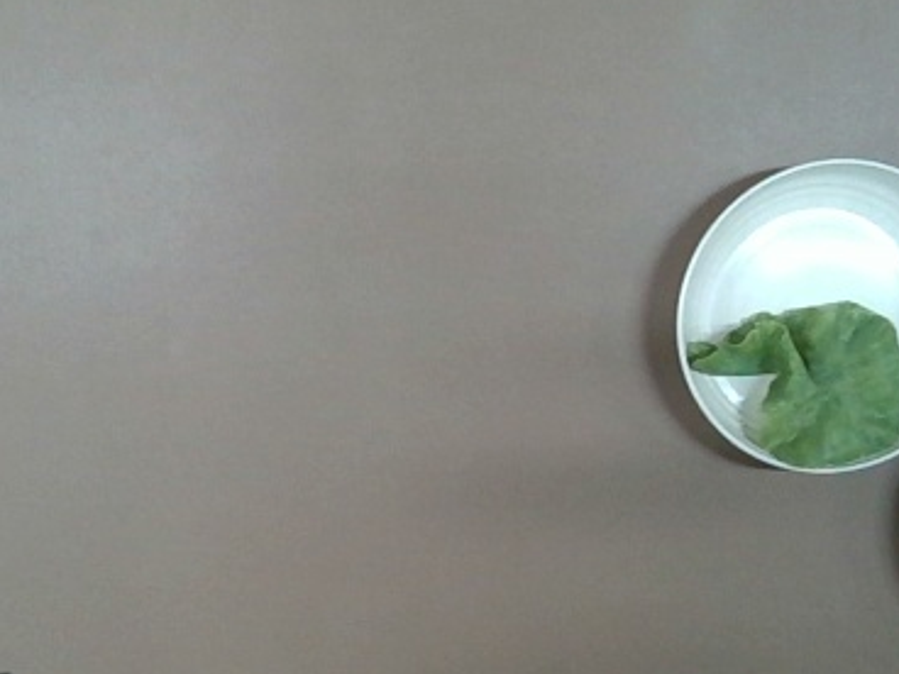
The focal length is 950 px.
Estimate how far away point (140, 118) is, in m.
0.598
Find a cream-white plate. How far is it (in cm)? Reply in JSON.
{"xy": [836, 235], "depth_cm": 60.6}
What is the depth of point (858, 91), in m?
0.600
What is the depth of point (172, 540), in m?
0.632
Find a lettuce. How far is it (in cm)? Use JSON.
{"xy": [824, 384], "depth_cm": 60.1}
